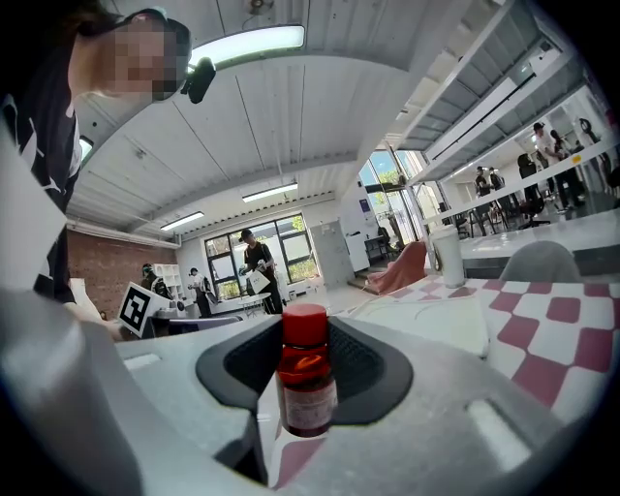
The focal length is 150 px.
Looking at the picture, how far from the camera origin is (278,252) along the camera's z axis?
4.509 metres

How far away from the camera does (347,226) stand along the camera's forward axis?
14.404 ft

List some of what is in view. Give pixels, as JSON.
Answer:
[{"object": "small bottle", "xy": [307, 379]}]

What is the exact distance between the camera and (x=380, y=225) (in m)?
4.829

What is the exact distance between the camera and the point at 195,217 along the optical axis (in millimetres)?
2808

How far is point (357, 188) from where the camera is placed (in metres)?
4.870

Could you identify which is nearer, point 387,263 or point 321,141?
point 321,141

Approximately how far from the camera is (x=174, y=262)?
156.10 inches

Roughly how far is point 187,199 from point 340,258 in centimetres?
401.8

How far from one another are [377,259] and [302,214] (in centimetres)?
279.1

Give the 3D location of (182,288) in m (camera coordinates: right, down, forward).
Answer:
(-4.032, 1.429, 3.827)

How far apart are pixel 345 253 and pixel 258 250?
8.432 feet

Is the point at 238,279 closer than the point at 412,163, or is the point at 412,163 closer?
the point at 238,279

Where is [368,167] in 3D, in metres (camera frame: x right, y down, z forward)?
(2.586, -3.221, 5.408)

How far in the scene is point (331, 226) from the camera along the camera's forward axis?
4187 millimetres

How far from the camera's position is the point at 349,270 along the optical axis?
4.042 metres

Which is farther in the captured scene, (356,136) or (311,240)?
(311,240)

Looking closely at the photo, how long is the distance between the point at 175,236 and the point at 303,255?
4.418m
